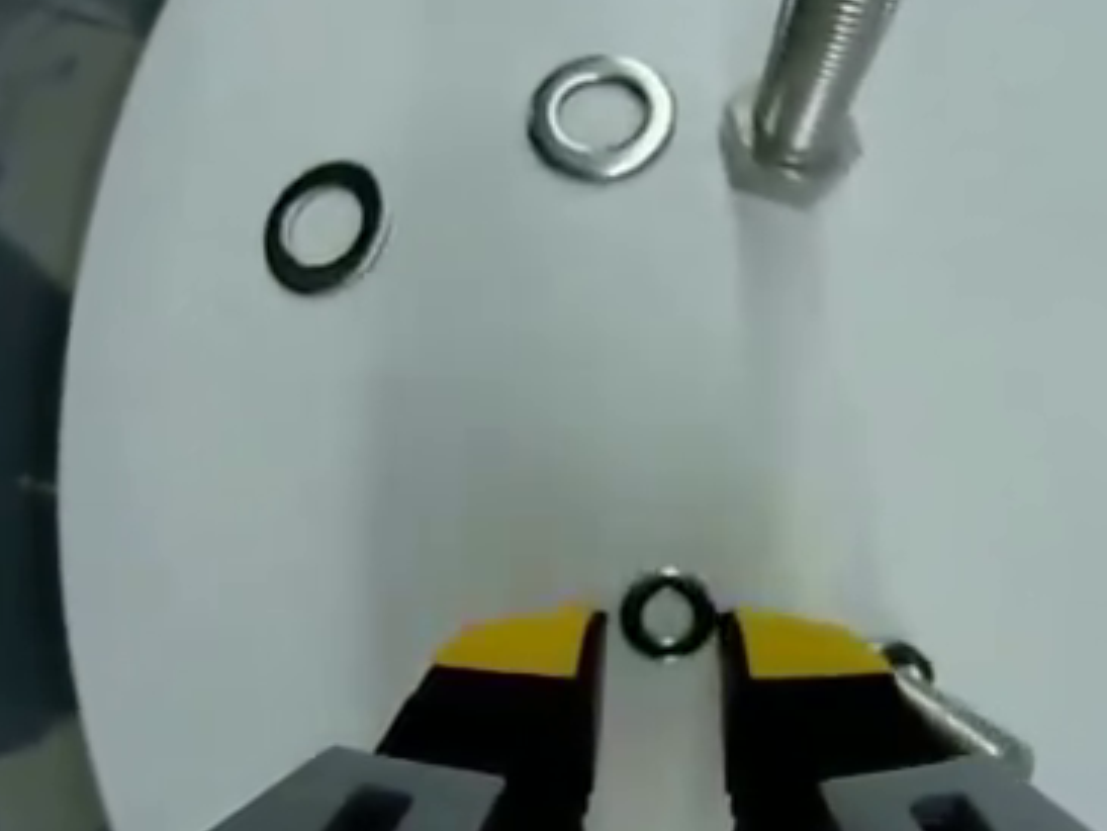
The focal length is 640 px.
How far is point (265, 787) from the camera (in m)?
0.109
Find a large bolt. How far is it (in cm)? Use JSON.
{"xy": [793, 141], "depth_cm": 12.4}
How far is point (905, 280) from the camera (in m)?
0.135
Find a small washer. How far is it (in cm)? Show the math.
Location: (589, 162)
Edge pixels: (529, 118), (674, 118)
Size in pixels = 674 - 529 = 145 px
Actual size ≈ 3.5 cm
Depth = focal length × actual size / size in pixels = 640 × 3.5 / 145 = 15.4 cm
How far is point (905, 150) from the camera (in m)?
0.143
